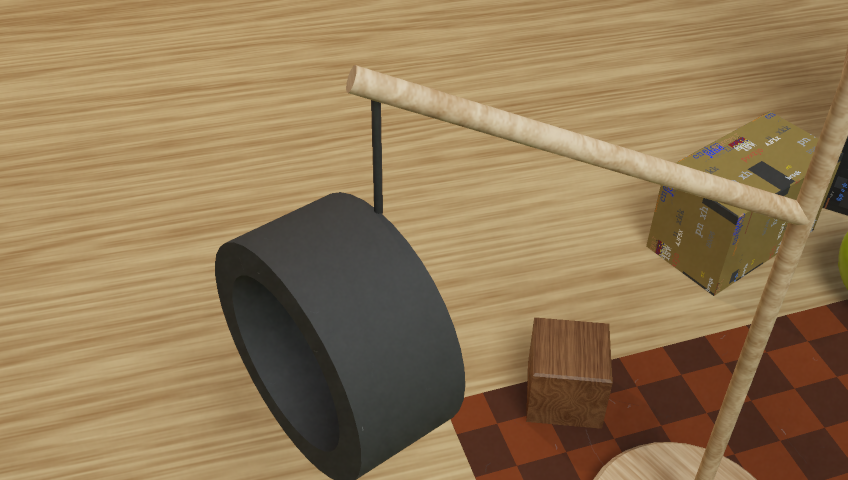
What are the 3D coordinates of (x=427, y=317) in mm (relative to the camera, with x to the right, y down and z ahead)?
(1, 28, 341)

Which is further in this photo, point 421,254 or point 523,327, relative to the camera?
point 421,254

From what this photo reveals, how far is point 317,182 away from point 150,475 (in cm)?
29.4

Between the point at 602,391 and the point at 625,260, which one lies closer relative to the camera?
the point at 602,391

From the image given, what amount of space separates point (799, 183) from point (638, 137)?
18.7 cm

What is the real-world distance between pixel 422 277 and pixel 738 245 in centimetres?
40.1

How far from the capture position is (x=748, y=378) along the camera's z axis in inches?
17.80

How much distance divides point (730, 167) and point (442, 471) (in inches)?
11.92

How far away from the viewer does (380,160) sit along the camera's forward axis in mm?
339

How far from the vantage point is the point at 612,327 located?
0.678 meters

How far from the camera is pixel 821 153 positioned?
1.193 ft

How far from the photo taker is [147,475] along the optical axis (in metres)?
0.583

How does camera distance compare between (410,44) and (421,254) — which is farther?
(410,44)

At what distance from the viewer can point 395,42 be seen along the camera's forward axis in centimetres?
95.6

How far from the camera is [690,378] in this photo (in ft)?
2.113

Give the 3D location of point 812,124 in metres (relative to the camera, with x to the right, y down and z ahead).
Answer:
(0.351, -0.104, 0.863)

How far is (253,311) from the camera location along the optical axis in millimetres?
398
